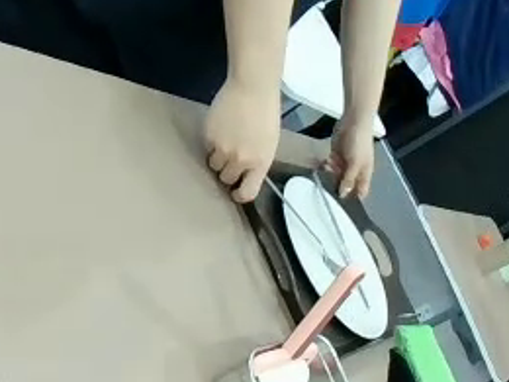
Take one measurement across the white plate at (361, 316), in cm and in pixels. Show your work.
True size: about 25.1 cm
Opposite edges: (295, 176), (375, 338)
Apparent size = sqrt((375 - 295)^2 + (338 - 176)^2) = 181 px
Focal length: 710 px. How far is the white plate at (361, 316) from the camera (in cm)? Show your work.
Distance = focal length * true size / apparent size = 710 * 25.1 / 181 = 98.5 cm
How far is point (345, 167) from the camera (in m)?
1.133
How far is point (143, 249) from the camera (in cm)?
67.5
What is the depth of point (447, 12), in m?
2.896
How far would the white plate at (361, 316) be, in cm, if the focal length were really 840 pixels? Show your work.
Distance = focal length * true size / apparent size = 840 * 25.1 / 181 = 116.5 cm
